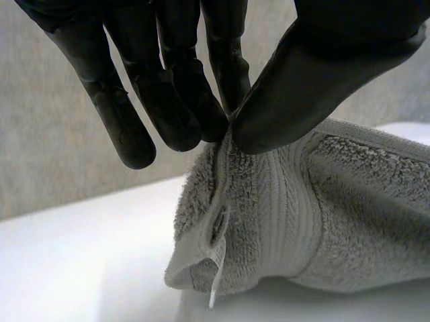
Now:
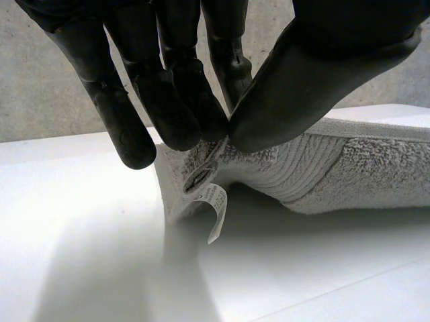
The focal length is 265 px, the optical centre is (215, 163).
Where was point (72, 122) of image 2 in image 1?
[78, 189]
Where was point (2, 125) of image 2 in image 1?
[14, 202]
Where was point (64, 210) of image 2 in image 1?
[65, 308]
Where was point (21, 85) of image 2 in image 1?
[29, 163]
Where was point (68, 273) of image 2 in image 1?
out of view
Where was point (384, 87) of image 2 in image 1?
[385, 107]
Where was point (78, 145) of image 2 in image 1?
[85, 214]
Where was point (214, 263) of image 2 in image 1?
out of view
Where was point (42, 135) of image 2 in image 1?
[52, 205]
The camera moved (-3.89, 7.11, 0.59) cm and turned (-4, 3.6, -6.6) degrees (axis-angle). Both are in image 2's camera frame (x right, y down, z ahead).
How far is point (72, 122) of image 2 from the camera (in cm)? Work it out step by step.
Match in image 1: (78, 189)
Lens distortion: small
Corrected for the turn = (78, 189) rotated by (4, -3.6, 6.6) degrees = (55, 154)
Parallax in y = 154 - 122 = 32 px
Pixels from centre = 154 - 163 = -9 px
Depth = (focal length * move down - pixels from centre * move ahead) / parallax = (265 * 7.11 - (-9) * 0.59) / 32 = (1884.15 - (-5.31)) / 32 = 1889.46 / 32 = 59.0 cm
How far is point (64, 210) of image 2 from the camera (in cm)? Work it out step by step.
Match in image 1: (65, 308)
Lens distortion: small
Corrected for the turn = (65, 308) rotated by (4, -3.6, 6.6) degrees = (33, 271)
Parallax in y = 271 - 210 = 61 px
Pixels from centre = 271 - 163 = 108 px
Depth = (focal length * move down - pixels from centre * move ahead) / parallax = (265 * 7.11 - 108 * 0.59) / 61 = (1884.15 - 63.72) / 61 = 1820.43 / 61 = 29.8 cm
